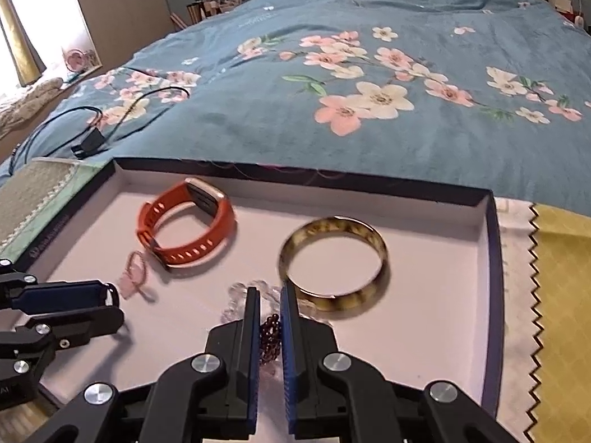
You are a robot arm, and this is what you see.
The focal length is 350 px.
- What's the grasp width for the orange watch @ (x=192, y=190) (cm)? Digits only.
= 6.2
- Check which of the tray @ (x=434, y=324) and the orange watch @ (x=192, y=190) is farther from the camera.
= orange watch
